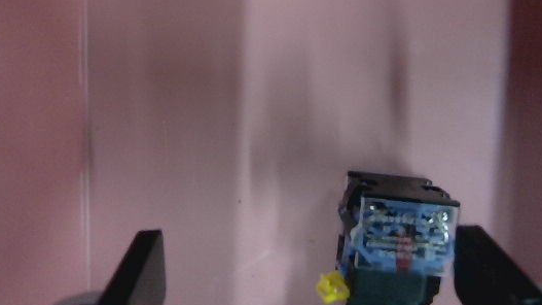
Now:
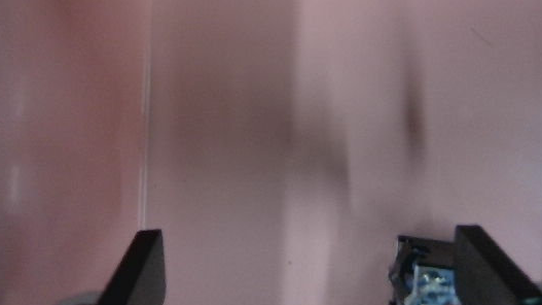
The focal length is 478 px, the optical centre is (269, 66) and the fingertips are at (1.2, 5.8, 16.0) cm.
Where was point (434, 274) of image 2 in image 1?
[380, 205]
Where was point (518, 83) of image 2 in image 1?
[470, 16]
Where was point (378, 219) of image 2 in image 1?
[328, 156]
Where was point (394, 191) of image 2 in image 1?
[344, 127]
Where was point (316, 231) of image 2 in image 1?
[265, 169]
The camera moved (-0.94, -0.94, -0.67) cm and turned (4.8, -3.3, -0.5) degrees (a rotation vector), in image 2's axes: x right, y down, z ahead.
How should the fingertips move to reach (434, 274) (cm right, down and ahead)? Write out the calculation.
In image 1: (380, 205)
Lens distortion: small
Without the rotation = (380, 205) rotated by (-4.8, 3.3, 0.5) degrees = (412, 253)
Shift in x = 412 - 434 = -22 px
Pixels from centre = 412 - 269 = 143 px
Depth = (focal length * move right - pixels from centre * move ahead) / shift = (478 * (-0.94) - 143 * (-0.67)) / (-22) = (-449.32 - (-95.81)) / (-22) = -353.51 / (-22) = 16.1 cm
Right of the camera = (x - centre x) * depth / focal length = (434 - 269) * 16.1 / 478 = 5.6 cm
Down from the camera = (y - centre y) * depth / focal length = (274 - 66) * 16.1 / 478 = 7.0 cm
From the fingertips = (right, down, depth) - fingertips = (5.6, 7.0, 16.1) - (1.2, 5.8, 16.0) = (4.4, 1.2, 0.1) cm
Would closing now pinch that exact spot? maybe
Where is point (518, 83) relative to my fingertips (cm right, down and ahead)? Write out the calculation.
In image 1: (470, 16)
Lens distortion: small
Without the rotation = (470, 16) rotated by (-4.8, 3.3, 0.5) degrees = (502, 57)
Shift in y = 57 - 83 = -26 px
Pixels from centre = 57 - 66 = -9 px
Depth = (focal length * move down - pixels from centre * move ahead) / shift = (478 * (-0.94) - (-9) * (-0.67)) / (-26) = (-449.32 - 6.03) / (-26) = -455.35 / (-26) = 17.5 cm
Right of the camera = (x - centre x) * depth / focal length = (518 - 269) * 17.5 / 478 = 9.1 cm
Down from the camera = (y - centre y) * depth / focal length = (83 - 66) * 17.5 / 478 = 0.6 cm
From the fingertips = (right, down, depth) - fingertips = (9.1, 0.6, 17.5) - (1.2, 5.8, 16.0) = (7.9, -5.2, 1.5) cm
Would closing now pinch that exact spot? no
